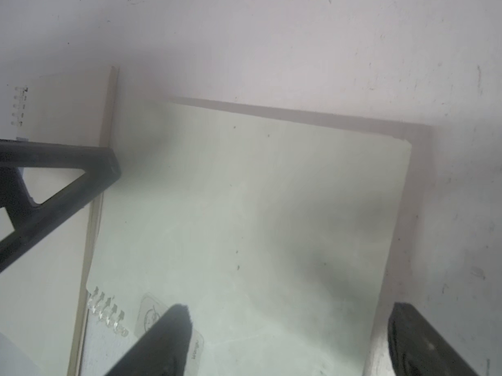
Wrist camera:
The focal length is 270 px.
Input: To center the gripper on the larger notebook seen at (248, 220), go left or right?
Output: left
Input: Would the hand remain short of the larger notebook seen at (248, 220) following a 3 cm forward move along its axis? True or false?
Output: True
